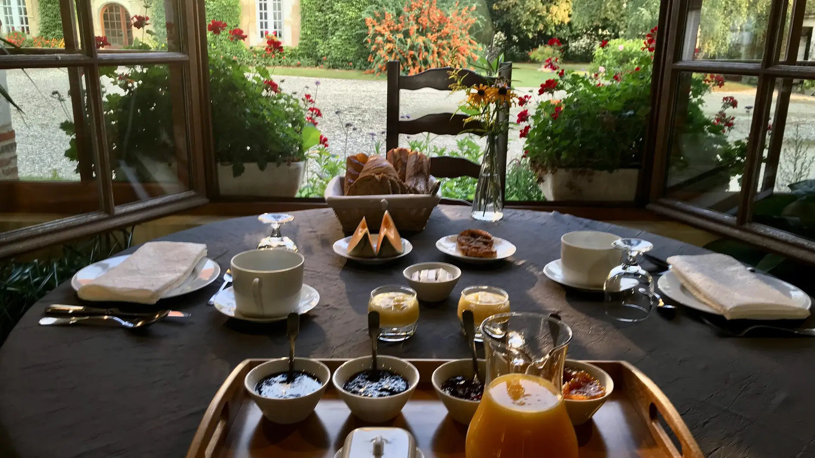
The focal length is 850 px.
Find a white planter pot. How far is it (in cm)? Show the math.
Location: (589, 184)
Opposite edges: (539, 185), (636, 184)
Apparent size = sqrt((636 - 539)**2 + (185 - 184)**2) = 97 px
Actual size ~ 31.5 cm
Distance from the camera = focal length * actual size / apparent size = 850 * 31.5 / 97 = 276.0 cm
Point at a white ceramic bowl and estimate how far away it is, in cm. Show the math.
Location: (376, 403)
Opposite edges: (336, 390), (418, 383)
Apparent size = sqrt((418 - 336)**2 + (390 - 383)**2) = 82 px
Actual size ~ 10.1 cm
Distance from the camera = focal length * actual size / apparent size = 850 * 10.1 / 82 = 104.7 cm
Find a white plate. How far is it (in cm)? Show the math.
Location: (188, 285)
Opposite edges: (74, 274), (217, 275)
Apparent size = sqrt((217 - 74)**2 + (275 - 274)**2) = 143 px
Actual size ~ 24.7 cm
Distance from the camera = focal length * actual size / apparent size = 850 * 24.7 / 143 = 146.8 cm
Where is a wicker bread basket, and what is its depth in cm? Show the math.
Location: (377, 205)
Opposite edges: (325, 200), (432, 210)
Apparent size = sqrt((432 - 325)**2 + (210 - 200)**2) = 107 px
Actual size ~ 21.9 cm
Distance from the camera = focal length * actual size / apparent size = 850 * 21.9 / 107 = 174.0 cm
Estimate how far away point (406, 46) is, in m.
2.786
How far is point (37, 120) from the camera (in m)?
2.201
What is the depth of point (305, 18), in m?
2.761
